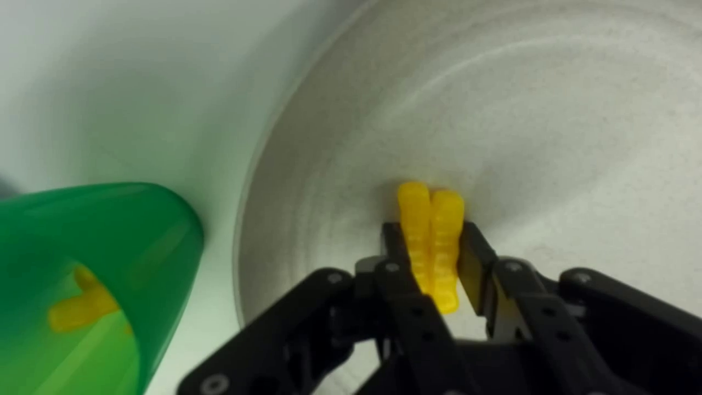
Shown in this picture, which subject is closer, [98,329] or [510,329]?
[510,329]

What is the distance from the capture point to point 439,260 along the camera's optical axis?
6.34 inches

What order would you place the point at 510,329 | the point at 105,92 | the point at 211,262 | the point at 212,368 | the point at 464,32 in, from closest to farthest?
1. the point at 212,368
2. the point at 510,329
3. the point at 464,32
4. the point at 105,92
5. the point at 211,262

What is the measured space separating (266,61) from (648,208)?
0.559 ft

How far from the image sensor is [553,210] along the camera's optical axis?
17.1 centimetres

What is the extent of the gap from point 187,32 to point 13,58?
0.240ft

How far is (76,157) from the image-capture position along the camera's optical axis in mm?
176

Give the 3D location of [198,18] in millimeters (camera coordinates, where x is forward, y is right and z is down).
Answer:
(158, -60, -71)

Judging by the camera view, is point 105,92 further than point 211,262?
No

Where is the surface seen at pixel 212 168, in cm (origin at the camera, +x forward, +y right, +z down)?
(17.6, -6.1, -1.3)

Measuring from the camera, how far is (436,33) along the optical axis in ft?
0.474

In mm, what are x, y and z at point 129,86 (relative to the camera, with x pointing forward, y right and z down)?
(166, -92, -46)

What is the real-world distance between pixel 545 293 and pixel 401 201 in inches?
2.71

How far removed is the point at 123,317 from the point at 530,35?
19.9cm

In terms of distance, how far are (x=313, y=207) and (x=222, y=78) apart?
0.211 ft

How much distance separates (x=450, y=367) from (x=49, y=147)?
187mm

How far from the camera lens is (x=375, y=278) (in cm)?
12.1

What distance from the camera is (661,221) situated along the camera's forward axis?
0.562ft

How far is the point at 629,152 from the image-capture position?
162mm

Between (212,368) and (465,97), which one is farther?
(465,97)

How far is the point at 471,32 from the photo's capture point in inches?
5.80

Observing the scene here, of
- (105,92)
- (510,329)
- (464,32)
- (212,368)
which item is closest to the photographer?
(212,368)

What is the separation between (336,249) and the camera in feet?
0.579
